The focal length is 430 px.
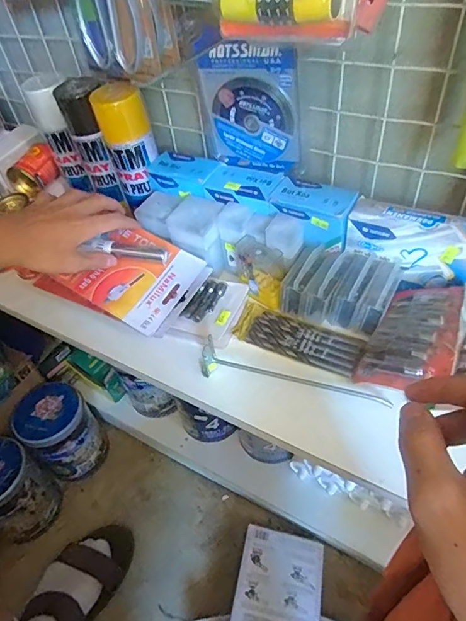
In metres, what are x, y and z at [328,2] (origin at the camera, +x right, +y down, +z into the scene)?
(0.062, -0.199, 0.277)

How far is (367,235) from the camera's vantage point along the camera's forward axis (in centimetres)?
48.7

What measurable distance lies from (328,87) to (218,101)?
0.13 m

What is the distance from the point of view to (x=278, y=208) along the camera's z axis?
1.685 feet

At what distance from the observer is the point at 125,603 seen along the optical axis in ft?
2.19

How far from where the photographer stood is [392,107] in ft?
1.54

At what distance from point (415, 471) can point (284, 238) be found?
343 mm

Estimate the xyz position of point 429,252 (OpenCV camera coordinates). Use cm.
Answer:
(21.2, -6.2, 46.5)

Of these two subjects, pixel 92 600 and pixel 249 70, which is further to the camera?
pixel 92 600

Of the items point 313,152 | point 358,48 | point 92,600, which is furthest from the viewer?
point 92,600

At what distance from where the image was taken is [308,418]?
17.43 inches

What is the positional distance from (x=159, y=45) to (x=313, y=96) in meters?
0.19

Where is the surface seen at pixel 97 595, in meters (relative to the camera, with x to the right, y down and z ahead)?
(-0.208, 0.436, 0.657)

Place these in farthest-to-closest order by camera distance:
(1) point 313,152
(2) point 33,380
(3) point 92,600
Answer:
(2) point 33,380 → (3) point 92,600 → (1) point 313,152

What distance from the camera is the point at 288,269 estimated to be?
0.52 metres

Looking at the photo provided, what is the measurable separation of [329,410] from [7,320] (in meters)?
0.52

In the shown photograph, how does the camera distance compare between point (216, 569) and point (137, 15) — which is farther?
point (216, 569)

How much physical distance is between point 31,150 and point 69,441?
0.47 meters

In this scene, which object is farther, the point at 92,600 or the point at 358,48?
the point at 92,600

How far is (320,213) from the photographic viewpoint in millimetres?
495

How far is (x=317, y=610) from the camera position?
0.60 meters

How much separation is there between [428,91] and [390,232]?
0.15 meters

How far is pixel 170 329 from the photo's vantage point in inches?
20.32
